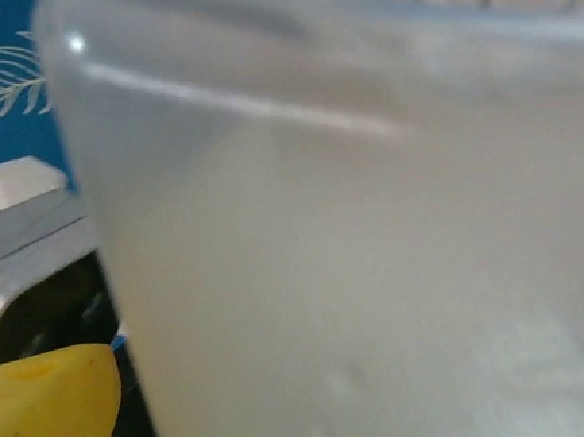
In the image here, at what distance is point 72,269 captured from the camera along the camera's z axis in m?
0.117

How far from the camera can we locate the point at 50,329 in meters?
0.124

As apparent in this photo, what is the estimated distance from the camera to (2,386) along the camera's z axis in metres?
0.079

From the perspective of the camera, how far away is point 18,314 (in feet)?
0.360

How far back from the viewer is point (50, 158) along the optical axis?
54.7cm

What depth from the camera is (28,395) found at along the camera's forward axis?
7.7 cm

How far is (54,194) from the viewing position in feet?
0.423
